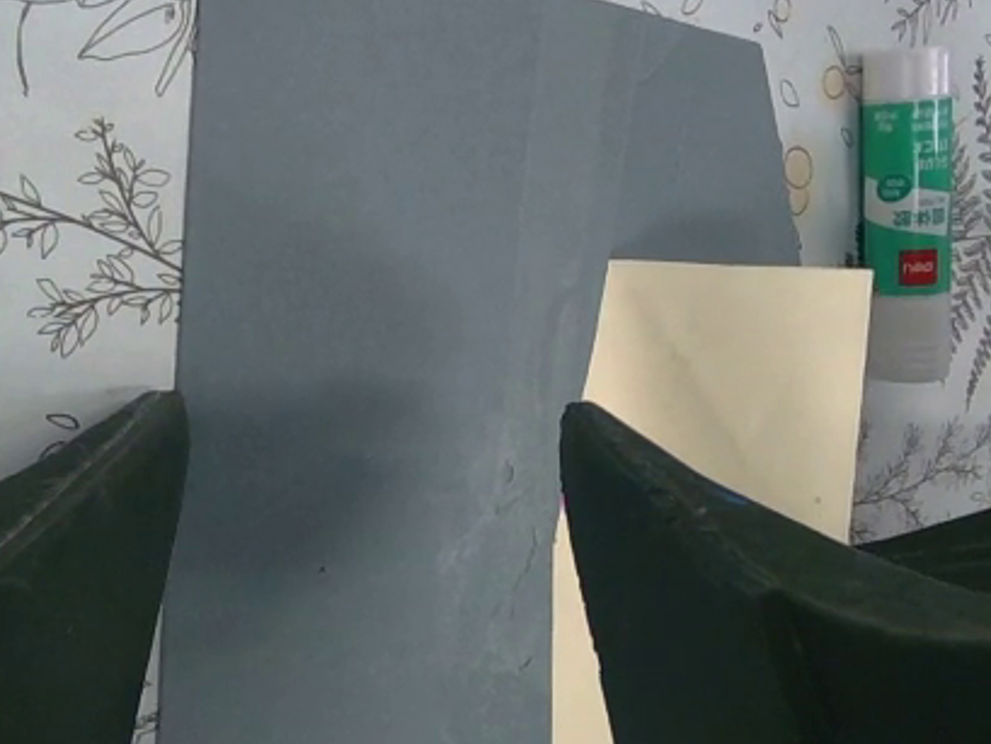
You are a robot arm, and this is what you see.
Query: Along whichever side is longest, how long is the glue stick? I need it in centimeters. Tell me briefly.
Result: Lengthwise, the glue stick comes in at around 8.1 cm.
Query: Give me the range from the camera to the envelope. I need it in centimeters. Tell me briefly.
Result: The range from the camera to the envelope is 20.2 cm.
